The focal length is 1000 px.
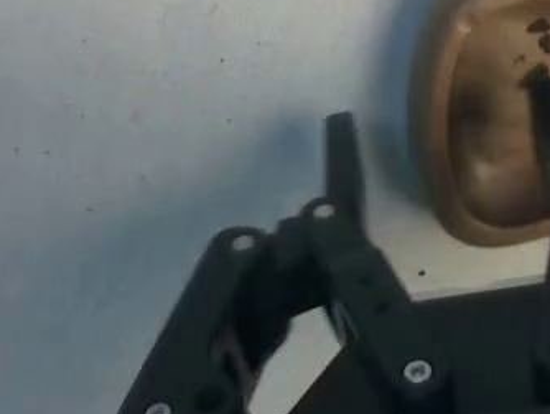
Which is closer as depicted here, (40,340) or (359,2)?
(359,2)

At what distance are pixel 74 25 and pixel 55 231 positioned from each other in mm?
60

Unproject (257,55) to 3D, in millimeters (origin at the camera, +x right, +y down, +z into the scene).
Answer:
(-4, -40, 269)

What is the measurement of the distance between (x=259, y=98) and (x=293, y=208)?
3.5 centimetres

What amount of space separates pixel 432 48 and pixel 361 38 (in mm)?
20

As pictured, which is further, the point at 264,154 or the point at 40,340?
the point at 40,340

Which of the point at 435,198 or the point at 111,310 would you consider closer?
the point at 435,198

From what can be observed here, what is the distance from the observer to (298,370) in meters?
0.314

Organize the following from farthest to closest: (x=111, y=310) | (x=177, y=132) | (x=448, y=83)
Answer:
1. (x=111, y=310)
2. (x=177, y=132)
3. (x=448, y=83)

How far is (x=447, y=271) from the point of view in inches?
11.85

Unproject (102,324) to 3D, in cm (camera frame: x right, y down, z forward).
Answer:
(-5.2, 3.5, 30.3)

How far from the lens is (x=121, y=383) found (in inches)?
12.33

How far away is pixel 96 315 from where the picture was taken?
302 millimetres

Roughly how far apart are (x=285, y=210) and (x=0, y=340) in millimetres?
95

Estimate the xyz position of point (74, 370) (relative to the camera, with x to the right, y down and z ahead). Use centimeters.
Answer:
(-6.2, 5.0, 31.0)

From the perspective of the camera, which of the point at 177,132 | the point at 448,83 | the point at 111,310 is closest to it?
the point at 448,83

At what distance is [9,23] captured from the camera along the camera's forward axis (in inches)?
10.35

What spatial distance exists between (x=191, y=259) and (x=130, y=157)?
1.41 inches

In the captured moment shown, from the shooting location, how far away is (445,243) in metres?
0.297

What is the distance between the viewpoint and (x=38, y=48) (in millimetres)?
266

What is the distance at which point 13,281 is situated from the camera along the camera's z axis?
0.295 metres

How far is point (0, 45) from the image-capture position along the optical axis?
265mm

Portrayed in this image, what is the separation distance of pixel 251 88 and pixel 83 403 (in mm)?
116
